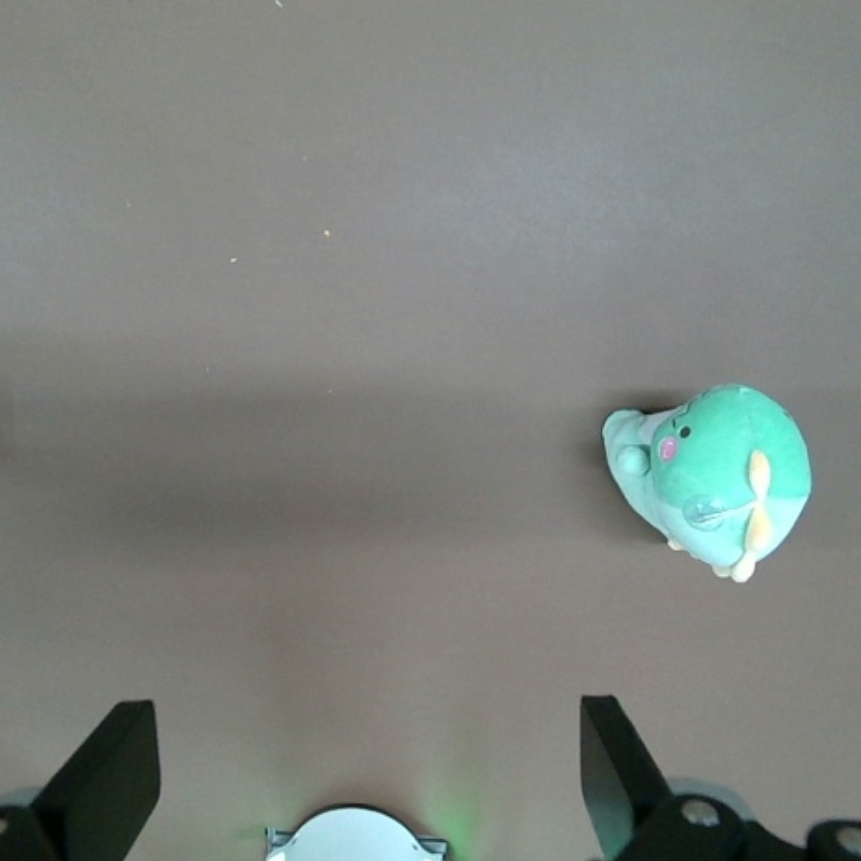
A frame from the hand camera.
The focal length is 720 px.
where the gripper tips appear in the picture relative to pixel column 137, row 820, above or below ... above
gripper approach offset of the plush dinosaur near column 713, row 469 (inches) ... 11.8
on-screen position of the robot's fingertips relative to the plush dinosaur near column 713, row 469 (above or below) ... below
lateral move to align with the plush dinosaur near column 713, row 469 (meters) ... right by 0.205
